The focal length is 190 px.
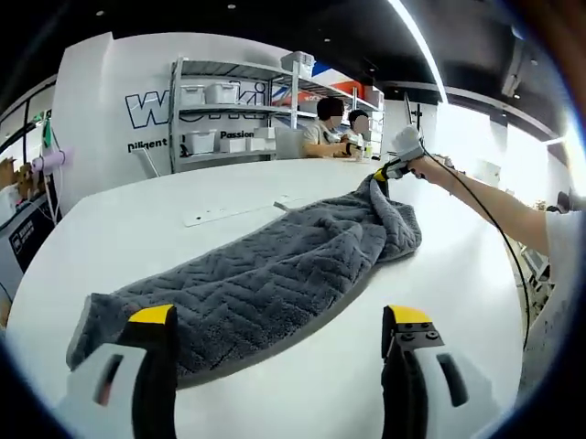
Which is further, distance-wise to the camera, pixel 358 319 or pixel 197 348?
pixel 358 319

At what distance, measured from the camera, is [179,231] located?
0.31 meters

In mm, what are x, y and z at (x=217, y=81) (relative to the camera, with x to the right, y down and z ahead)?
(-946, -1869, 1970)

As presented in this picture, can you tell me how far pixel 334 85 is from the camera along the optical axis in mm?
3195

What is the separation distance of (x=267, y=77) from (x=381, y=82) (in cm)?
321.7

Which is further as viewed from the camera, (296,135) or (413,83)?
(413,83)

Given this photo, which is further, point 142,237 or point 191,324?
point 142,237

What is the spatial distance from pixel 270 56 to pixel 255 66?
103.9 centimetres

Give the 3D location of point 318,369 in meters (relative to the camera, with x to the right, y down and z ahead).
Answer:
(0.024, 0.117, 0.118)

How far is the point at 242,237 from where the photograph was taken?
0.29 metres

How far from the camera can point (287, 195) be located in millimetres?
512

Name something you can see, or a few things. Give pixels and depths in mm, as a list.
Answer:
- towel (265, 275): 173 mm

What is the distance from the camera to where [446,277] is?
0.21 m

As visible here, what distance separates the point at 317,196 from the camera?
0.52 m

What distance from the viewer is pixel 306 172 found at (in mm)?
828

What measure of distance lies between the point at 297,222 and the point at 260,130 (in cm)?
243.2

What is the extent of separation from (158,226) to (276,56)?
133.14 inches

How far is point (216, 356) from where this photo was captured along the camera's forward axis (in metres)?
0.10
